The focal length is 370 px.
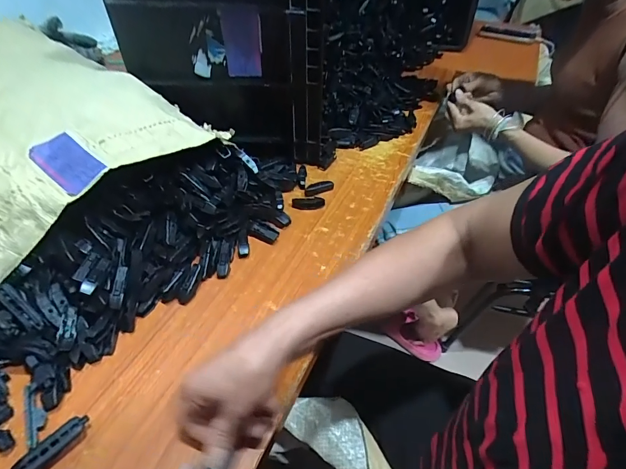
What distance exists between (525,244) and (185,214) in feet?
1.329

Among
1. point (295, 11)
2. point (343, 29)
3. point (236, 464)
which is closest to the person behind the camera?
point (236, 464)

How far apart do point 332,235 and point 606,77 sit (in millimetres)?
511

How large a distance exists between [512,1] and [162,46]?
2.220m

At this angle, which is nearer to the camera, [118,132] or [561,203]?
[561,203]

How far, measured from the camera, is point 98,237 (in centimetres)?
47.0

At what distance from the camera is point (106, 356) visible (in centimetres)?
42.4

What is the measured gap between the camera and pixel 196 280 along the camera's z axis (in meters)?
0.481

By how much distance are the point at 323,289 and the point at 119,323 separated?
0.849 ft

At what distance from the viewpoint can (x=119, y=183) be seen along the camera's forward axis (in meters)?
0.496

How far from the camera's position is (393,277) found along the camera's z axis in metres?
0.357

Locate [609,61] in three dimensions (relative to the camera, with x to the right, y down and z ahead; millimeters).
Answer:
(466, -273, 588)

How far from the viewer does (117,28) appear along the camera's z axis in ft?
1.772

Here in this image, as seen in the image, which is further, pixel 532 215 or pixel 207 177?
pixel 207 177

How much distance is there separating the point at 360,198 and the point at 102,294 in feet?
1.303

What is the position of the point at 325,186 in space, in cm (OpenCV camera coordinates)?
(2.2, -8.1, 62.9)

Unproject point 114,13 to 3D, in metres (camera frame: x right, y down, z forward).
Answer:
(-0.275, -0.307, 0.519)

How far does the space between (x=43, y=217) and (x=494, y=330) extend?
41.37 inches

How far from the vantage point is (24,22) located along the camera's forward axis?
2.647 ft

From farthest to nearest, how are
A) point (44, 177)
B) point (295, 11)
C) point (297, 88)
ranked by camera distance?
point (297, 88)
point (295, 11)
point (44, 177)

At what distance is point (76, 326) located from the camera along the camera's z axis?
42.2 centimetres

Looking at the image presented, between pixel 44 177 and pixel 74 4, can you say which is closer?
pixel 44 177

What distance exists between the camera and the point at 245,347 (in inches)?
13.20
